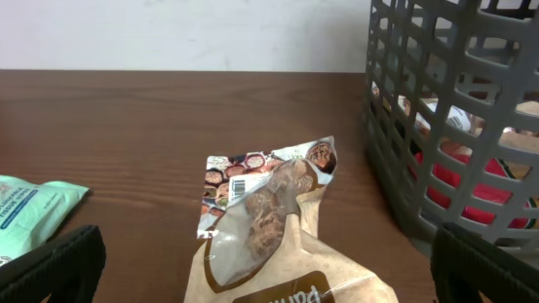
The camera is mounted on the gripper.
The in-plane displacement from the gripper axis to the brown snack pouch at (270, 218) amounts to 1.5 centimetres to the right and 10.4 centimetres down.
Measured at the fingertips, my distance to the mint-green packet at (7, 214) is 26.8 centimetres.
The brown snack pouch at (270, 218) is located 16.6 centimetres from the end effector's fingertips.
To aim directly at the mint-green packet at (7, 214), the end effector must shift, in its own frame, down.
